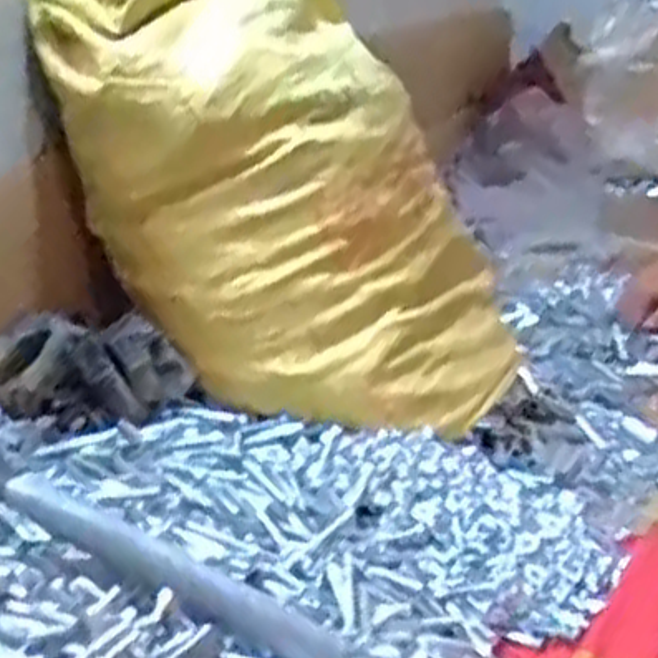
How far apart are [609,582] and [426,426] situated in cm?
17.1

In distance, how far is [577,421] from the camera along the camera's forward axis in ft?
3.409

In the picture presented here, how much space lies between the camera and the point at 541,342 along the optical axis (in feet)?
4.280

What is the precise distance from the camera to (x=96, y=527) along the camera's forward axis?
23.39 inches

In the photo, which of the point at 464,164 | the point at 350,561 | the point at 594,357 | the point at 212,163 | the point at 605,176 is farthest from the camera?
the point at 464,164

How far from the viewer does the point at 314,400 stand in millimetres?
878

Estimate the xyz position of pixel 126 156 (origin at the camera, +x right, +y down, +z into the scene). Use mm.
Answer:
(-145, -124, 847)

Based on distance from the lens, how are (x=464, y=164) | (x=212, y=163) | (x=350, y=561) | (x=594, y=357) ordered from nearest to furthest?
(x=350, y=561)
(x=212, y=163)
(x=594, y=357)
(x=464, y=164)

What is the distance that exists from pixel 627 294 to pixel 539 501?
0.542 metres

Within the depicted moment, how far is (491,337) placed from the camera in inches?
38.47

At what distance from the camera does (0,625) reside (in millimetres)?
526

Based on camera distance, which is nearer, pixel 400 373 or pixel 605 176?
pixel 400 373

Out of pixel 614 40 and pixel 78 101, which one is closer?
pixel 78 101

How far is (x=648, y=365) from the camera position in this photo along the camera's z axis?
49.06 inches

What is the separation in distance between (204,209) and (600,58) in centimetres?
134.2

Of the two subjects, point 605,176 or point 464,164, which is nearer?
point 605,176

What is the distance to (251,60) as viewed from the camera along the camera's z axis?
0.845 m

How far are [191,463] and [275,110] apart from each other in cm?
25.6

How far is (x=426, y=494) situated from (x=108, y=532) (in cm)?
27.5

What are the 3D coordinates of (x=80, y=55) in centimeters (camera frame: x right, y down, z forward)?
(-17.6, -19.4, 83.6)

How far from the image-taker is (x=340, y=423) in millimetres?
873

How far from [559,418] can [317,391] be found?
0.845 feet

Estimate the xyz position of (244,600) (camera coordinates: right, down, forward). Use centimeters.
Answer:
(-4.2, 13.5, 58.8)
